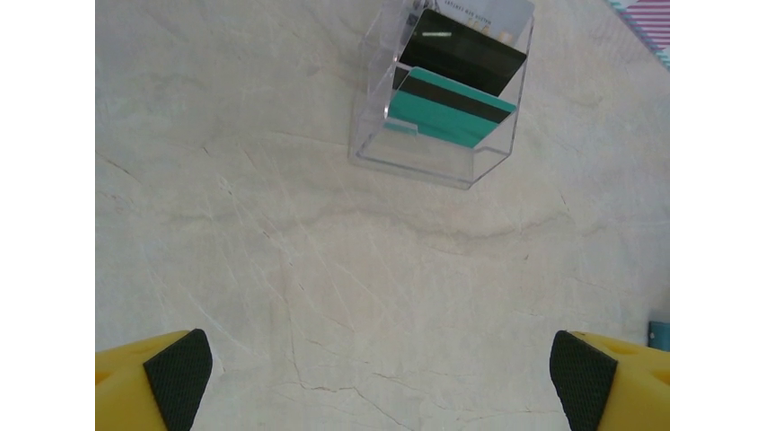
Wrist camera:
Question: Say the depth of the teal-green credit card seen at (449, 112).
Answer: around 241 millimetres

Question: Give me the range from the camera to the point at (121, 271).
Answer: around 180 millimetres

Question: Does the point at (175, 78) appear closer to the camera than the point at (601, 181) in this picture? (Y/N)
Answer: Y

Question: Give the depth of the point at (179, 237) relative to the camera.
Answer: around 193 millimetres

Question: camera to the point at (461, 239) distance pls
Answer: around 280 millimetres

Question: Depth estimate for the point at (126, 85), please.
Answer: around 189 millimetres

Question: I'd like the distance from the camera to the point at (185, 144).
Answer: around 199 millimetres

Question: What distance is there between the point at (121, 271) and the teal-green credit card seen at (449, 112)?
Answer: around 217 millimetres

